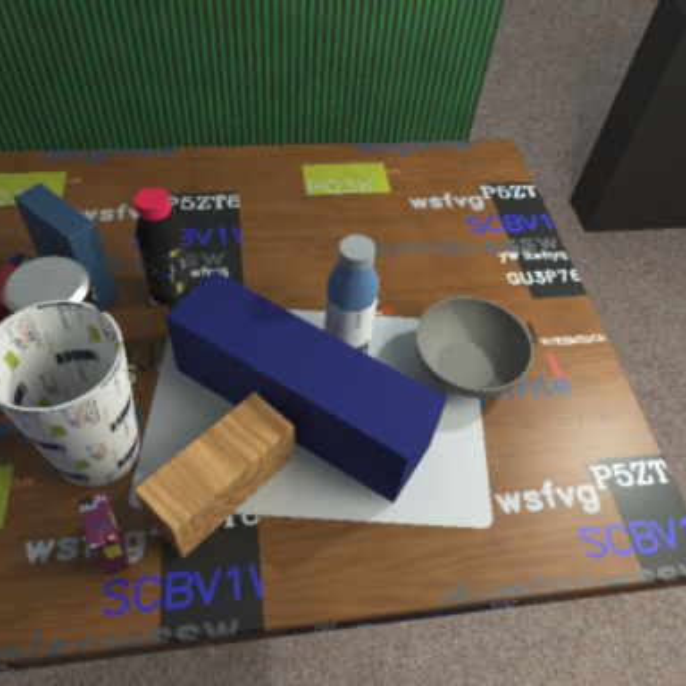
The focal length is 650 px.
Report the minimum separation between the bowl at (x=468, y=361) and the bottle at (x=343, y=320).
About 0.04 m
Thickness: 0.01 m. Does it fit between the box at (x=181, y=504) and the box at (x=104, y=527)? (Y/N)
Y
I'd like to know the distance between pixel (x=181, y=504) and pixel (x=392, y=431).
About 0.17 m
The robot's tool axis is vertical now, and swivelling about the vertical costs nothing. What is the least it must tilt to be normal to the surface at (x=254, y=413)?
About 0°
